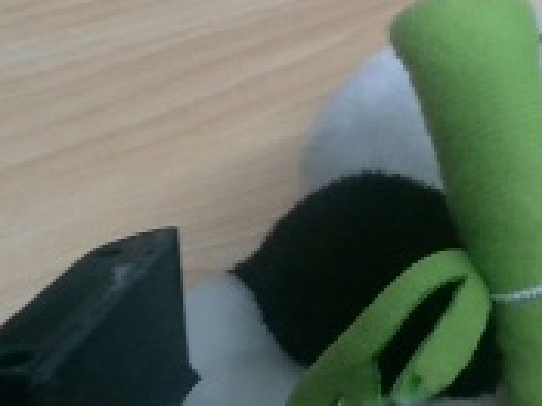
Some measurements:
Checking: how far is the surface at (63, 206) from my camera right now? In centimetres, please. Just the number.

23.4

Checking: how far is the green bamboo stalk at (518, 261) from my camera right now? In centimetres, please. Just the number.

8.1

Checking: how far is the surface at (463, 60) from my camera right now? In centimetres, please. Just the number.

8.4

Checking: how far is the surface at (122, 128) from my camera right now? In centimetres, please. Just the number.

25.1

Checking: how far is the surface at (475, 122) from my camera right now? In centimetres, please. Just the number.

8.3

Checking: how far is the surface at (162, 311) from my camera right now? In centimetres, please. Just the number.

9.5

